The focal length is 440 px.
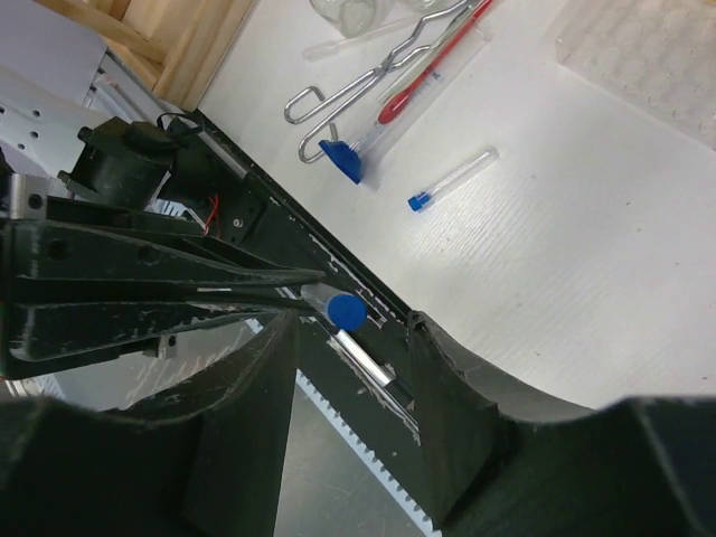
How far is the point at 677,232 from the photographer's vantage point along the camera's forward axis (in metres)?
0.301

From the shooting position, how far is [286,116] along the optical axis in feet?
1.546

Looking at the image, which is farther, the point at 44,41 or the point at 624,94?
the point at 44,41

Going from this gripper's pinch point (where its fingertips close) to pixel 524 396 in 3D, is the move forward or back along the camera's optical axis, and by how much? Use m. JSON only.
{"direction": "back", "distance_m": 0.072}

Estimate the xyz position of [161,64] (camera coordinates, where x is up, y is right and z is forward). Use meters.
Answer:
(0.271, -0.259, 0.571)

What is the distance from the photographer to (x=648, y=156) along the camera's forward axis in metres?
0.311

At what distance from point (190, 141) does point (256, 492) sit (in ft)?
1.720

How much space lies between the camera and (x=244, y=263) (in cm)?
23.5

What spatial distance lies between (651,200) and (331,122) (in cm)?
29.1

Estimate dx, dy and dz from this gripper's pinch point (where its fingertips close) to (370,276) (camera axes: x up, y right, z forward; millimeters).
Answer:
(10, 14, 268)

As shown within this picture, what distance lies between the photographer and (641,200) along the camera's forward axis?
0.312m

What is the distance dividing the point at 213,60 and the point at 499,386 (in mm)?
551

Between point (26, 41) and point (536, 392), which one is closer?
point (536, 392)

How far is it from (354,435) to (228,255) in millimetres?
249

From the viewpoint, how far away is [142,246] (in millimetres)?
183

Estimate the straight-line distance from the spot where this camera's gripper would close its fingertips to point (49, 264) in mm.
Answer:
112

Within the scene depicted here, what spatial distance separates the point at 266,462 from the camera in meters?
0.093

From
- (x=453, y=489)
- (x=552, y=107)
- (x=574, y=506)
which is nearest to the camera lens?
(x=574, y=506)

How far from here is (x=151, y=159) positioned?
1.324ft

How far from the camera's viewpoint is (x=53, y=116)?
37.1 cm

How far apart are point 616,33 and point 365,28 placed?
0.727 feet

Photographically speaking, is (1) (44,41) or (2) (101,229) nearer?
(2) (101,229)

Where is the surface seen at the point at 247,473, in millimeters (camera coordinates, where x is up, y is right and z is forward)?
(-36, -19, 76)

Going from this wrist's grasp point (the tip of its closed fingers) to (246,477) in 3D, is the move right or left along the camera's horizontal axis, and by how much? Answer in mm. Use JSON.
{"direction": "left", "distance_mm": 18}

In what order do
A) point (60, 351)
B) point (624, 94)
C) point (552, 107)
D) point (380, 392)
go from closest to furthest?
point (60, 351) → point (624, 94) → point (552, 107) → point (380, 392)

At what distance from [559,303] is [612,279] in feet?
0.133

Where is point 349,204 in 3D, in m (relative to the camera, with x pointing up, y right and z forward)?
(0.065, -0.008, 0.432)
